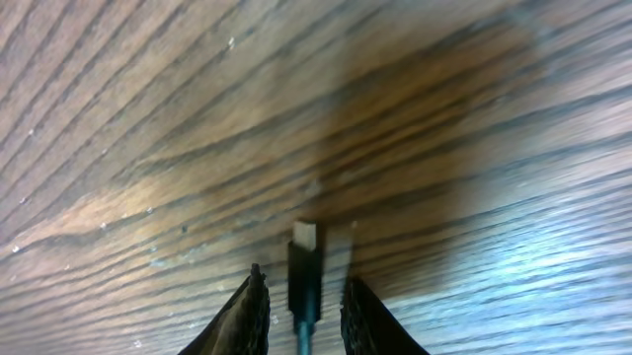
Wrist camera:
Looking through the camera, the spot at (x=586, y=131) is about 0.067 metres away.
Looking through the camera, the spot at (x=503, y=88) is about 0.068 metres away.
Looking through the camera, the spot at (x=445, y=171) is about 0.077 metres away.
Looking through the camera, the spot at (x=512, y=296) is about 0.085 metres away.
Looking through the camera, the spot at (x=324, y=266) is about 0.096 metres away.
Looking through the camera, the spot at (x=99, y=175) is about 0.106 metres away.
